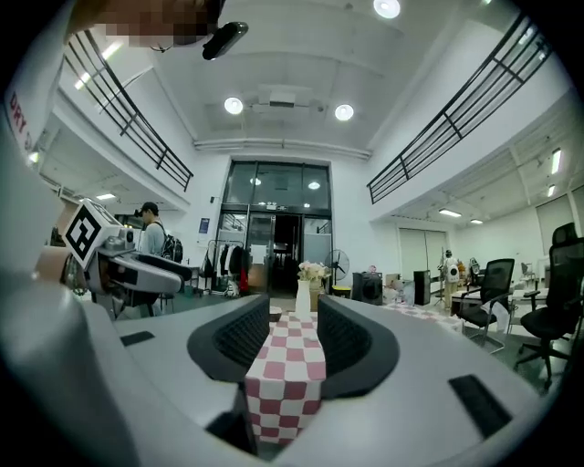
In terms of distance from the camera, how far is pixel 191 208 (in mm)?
3759

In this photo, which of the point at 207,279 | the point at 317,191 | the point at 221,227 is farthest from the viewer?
the point at 317,191

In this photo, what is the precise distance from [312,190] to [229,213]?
2.83m

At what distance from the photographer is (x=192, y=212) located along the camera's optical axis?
147.18 inches

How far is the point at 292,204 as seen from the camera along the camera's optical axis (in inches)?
171.67

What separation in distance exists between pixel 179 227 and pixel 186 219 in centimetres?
35.0

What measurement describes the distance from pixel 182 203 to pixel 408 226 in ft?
24.78

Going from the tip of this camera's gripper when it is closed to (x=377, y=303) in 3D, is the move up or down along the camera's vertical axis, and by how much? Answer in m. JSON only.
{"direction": "down", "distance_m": 1.737}

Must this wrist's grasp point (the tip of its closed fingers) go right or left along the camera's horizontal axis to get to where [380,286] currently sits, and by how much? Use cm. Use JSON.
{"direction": "right", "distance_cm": 213.7}

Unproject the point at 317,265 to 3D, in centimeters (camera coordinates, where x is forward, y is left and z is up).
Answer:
(80.5, -14.5, -21.7)

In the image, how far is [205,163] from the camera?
4136mm

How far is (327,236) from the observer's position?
4179 mm

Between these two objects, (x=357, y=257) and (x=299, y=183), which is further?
(x=299, y=183)

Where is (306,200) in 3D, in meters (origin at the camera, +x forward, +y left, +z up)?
(4.435, -0.434, 0.959)

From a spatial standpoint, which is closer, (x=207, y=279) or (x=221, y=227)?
(x=207, y=279)

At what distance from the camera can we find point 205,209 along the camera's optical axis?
12.467 ft

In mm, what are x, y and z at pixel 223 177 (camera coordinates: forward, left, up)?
(4081, 2269, 1703)

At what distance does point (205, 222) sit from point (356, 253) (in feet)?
14.84

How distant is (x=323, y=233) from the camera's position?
4.23m

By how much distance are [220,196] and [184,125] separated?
2682mm

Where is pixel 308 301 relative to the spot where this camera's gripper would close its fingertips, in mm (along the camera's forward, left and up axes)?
(683, -106, -388)

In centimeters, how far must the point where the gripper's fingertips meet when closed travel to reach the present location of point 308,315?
82.3

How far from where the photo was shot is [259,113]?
3476 millimetres

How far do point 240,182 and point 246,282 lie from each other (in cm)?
321.6

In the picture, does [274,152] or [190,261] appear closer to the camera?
[190,261]

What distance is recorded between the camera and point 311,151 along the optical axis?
4.46 m

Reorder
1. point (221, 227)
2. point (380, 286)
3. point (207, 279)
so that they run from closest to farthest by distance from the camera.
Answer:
point (380, 286) < point (207, 279) < point (221, 227)
